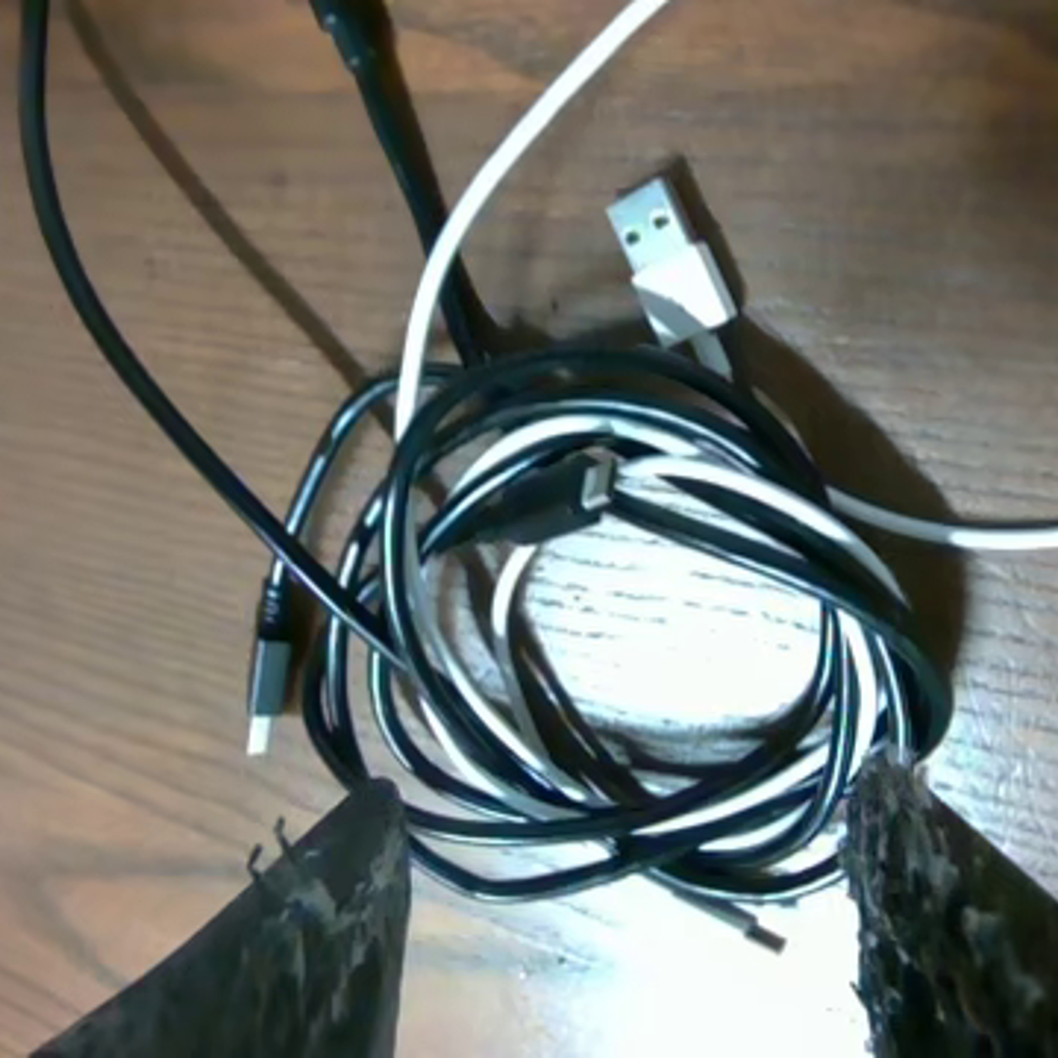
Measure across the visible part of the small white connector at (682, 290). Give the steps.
Real size ≈ 3.2 cm
Edges: (637, 189), (717, 369)
Apparent size = √((717 − 637)² + (369 − 189)²) = 197 px
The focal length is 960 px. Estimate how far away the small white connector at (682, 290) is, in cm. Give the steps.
Distance = focal length × real size / apparent size = 960 × 3.2 / 197 = 15.6 cm
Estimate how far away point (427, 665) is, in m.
0.178
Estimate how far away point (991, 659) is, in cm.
16.3
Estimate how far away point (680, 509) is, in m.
0.168
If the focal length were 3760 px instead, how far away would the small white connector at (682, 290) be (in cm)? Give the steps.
Distance = focal length × real size / apparent size = 3760 × 3.2 / 197 = 61.1 cm
